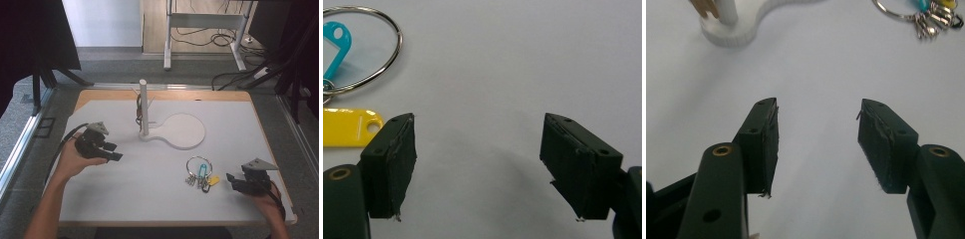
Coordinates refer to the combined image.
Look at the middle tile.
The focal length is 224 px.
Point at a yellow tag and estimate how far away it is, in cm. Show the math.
Position in the image: (335, 127)
Edges: (335, 109), (335, 147)
Apparent size = 147 - 109 = 38 px
Physical size ≈ 2.2 cm
Distance = focal length · physical size / apparent size = 224 · 2.2 / 38 = 13.0 cm
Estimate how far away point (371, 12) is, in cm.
17.9
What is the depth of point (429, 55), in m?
0.16
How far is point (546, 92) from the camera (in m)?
0.15
